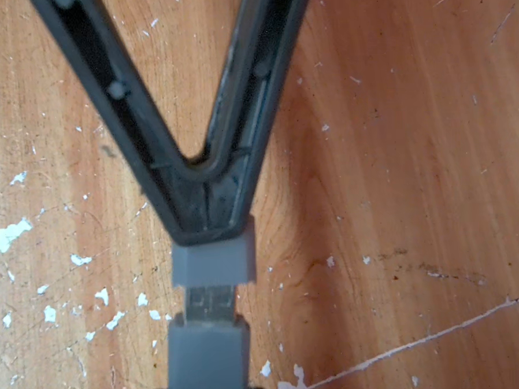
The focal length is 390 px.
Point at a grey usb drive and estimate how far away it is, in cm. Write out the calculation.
Pixel: (211, 264)
Edge pixels: (168, 350), (249, 354)
Span in pixels = √((249 − 168)² + (354 − 350)²) = 81 px
Real span ≈ 1.9 cm
Distance = focal length × real span ÷ span in pixels = 390 × 1.9 ÷ 81 = 9.1 cm
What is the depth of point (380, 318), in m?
0.189
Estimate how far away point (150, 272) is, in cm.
17.9
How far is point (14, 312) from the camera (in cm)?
16.8
